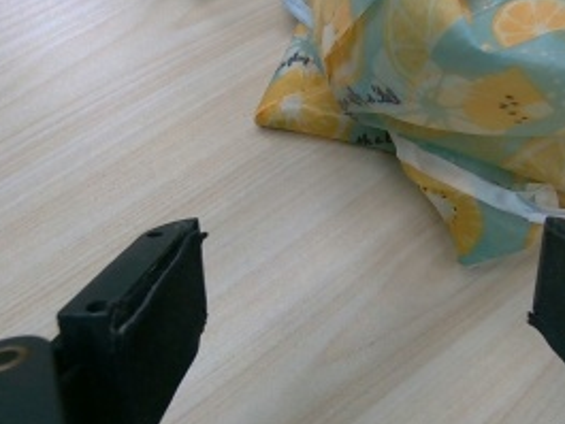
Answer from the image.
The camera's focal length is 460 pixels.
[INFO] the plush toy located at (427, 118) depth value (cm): not in the image
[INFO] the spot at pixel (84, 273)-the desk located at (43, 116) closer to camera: spot at pixel (84, 273)
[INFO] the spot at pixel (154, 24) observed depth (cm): 24.1
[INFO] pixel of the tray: tray not visible
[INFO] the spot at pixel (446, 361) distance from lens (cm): 15.4
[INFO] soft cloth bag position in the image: (542, 73)
